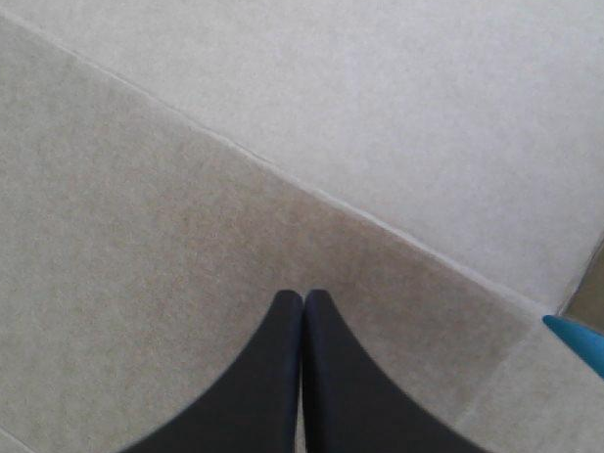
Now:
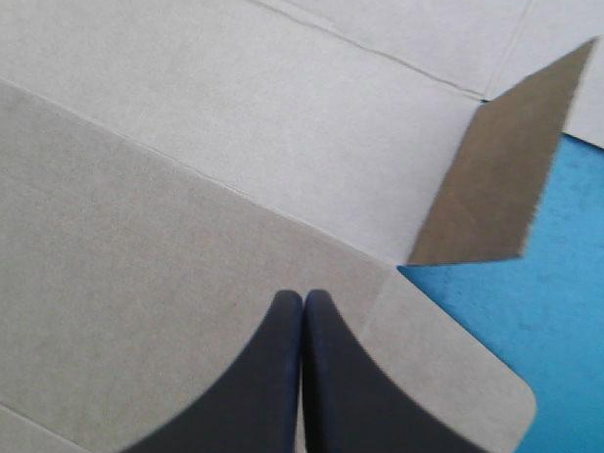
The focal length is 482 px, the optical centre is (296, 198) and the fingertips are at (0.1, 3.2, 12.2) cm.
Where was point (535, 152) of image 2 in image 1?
out of view
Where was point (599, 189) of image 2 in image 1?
out of view
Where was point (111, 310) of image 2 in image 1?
[80, 314]
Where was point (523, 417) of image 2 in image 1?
out of view
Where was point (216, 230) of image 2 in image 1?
[222, 217]
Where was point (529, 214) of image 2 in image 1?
out of view
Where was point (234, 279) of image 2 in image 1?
[250, 296]
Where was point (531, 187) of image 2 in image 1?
out of view
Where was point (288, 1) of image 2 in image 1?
out of view
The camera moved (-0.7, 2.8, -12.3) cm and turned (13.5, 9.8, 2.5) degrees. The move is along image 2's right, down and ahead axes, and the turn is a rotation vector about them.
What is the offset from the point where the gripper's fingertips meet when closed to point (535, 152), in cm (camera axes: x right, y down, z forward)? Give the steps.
Match in image 1: out of view, so can't triangulate
Estimated depth ~ 17.5 cm
Right of the camera = (x - centre x) * depth / focal length = (535 - 296) * 17.5 / 482 = 8.7 cm
Down from the camera = (y - centre y) * depth / focal length = (152 - 198) * 17.5 / 482 = -1.7 cm
From the fingertips = (right, down, depth) - fingertips = (8.7, -1.7, 17.5) - (0.1, 3.2, 12.2) = (8.6, -4.9, 5.3) cm
Between the fingers? no
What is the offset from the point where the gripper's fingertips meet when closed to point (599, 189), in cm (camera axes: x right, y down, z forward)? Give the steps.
Match in image 1: out of view, so can't triangulate
Estimated depth ~ 25.0 cm
Right of the camera ~ 15.5 cm
Down from the camera ~ -0.5 cm
From the fingertips = (right, down, depth) - fingertips = (15.5, -0.5, 25.0) - (0.1, 3.2, 12.2) = (15.4, -3.7, 12.8) cm
Between the fingers? no
